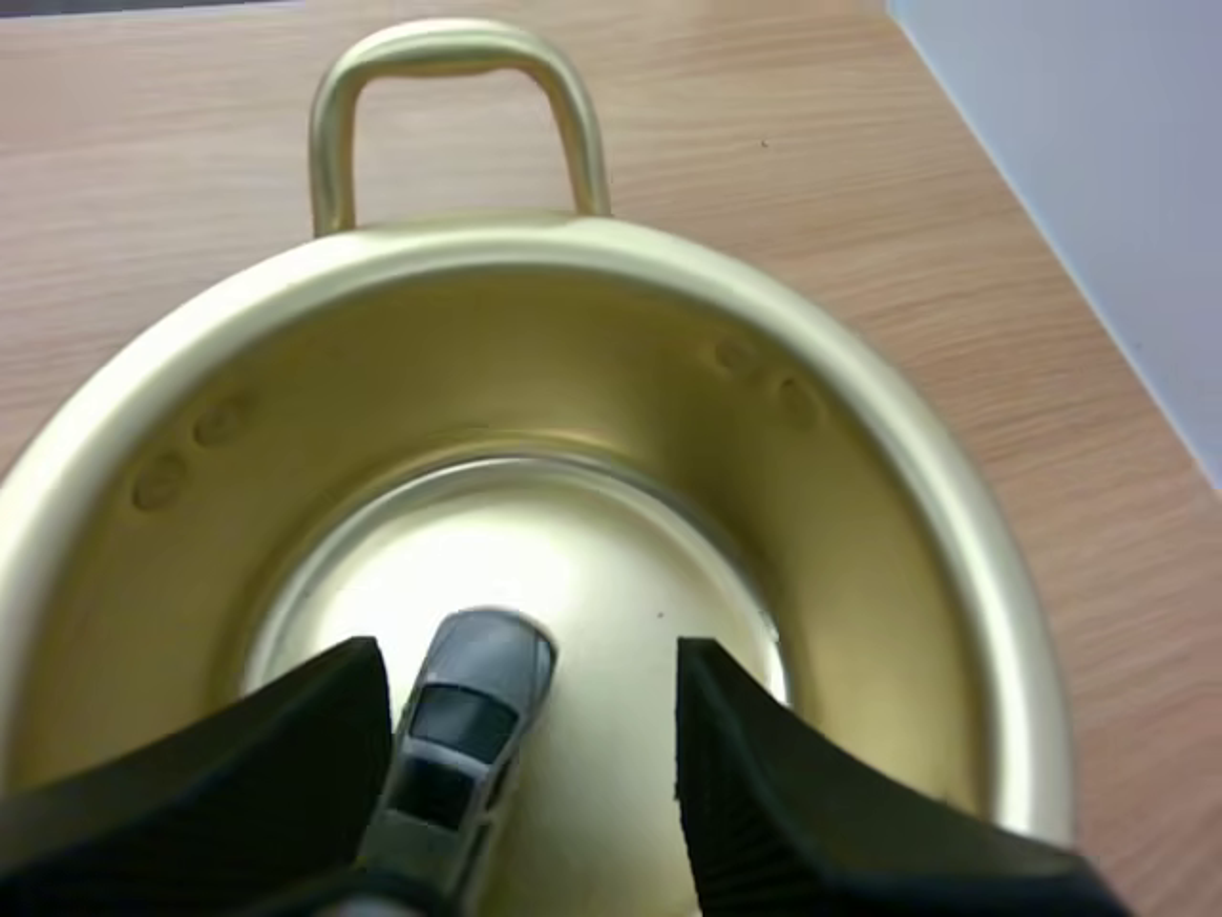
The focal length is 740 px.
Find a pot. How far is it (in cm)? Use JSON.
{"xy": [592, 457], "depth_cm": 18.5}
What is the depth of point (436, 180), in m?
0.230
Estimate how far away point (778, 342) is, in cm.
13.3
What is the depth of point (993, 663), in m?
0.112
